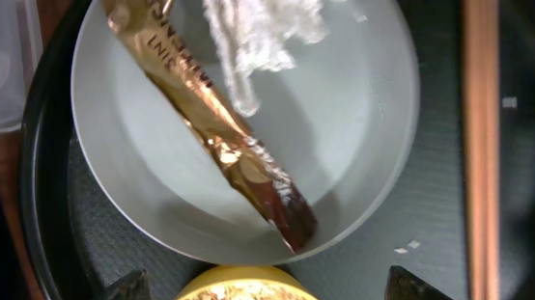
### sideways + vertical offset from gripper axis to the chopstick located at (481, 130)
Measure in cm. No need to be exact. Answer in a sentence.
The move is 14 cm right and 1 cm up.

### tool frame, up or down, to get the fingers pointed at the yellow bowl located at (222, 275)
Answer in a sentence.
For pointing at the yellow bowl located at (222, 275), the required vertical shift in the gripper's frame is down.

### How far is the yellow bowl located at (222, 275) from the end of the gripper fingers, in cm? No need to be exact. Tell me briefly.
10 cm from the fingertips.

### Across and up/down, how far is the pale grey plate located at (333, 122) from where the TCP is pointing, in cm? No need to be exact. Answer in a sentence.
Move the gripper 4 cm right and 1 cm up.

